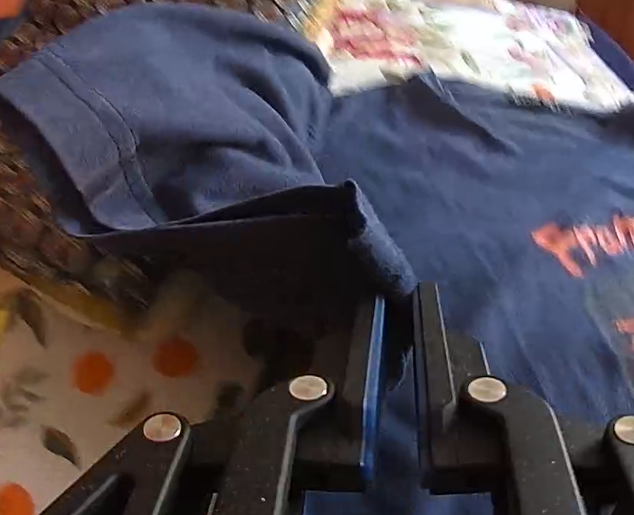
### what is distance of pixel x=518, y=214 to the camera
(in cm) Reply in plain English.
That's 25.9 cm.

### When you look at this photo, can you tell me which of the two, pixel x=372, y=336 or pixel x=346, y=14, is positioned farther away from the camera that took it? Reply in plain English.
Pixel x=346, y=14 lies farther out.

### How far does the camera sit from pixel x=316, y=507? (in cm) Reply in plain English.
15.7 cm.

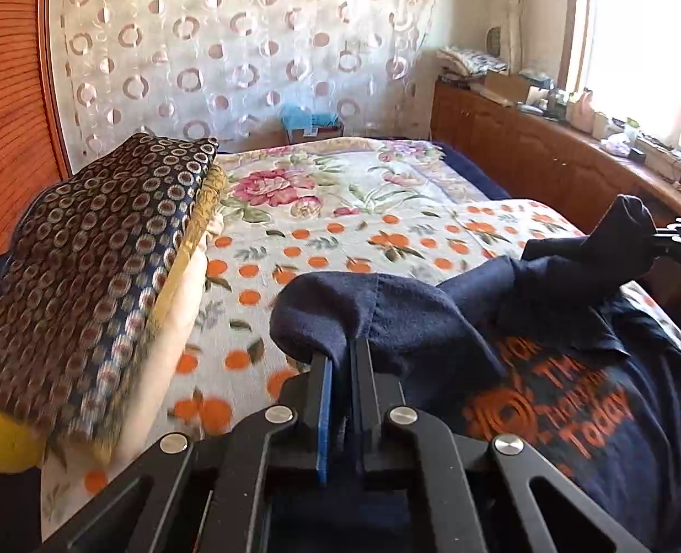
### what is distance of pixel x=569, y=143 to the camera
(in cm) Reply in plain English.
That's 119.6 cm.

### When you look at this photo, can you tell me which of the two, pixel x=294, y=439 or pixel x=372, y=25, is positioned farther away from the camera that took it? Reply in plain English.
Pixel x=372, y=25 lies farther out.

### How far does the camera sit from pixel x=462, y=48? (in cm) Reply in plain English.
177.3 cm.

